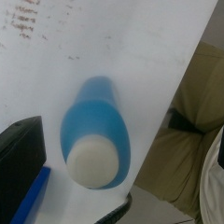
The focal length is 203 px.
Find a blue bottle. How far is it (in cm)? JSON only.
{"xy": [96, 135], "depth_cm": 13.5}
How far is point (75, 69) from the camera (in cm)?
30.3
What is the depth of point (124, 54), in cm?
30.0
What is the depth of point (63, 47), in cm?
29.5
